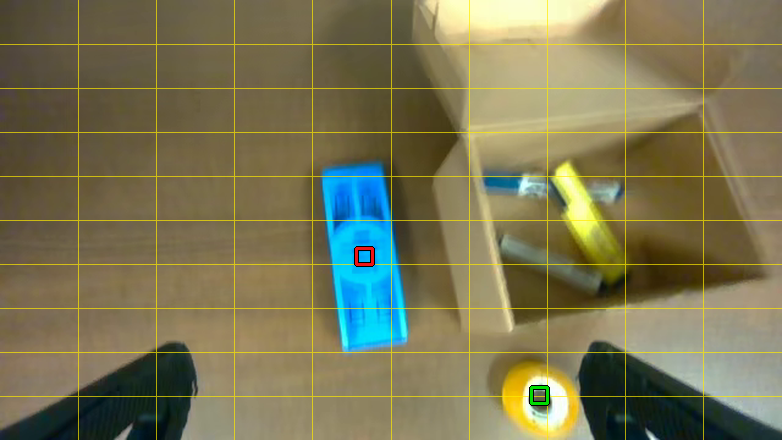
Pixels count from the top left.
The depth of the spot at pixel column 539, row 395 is 331 mm.
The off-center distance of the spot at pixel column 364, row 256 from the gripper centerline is 21 mm left.
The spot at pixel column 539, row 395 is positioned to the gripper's right.
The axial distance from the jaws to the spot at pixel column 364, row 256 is 201 mm.
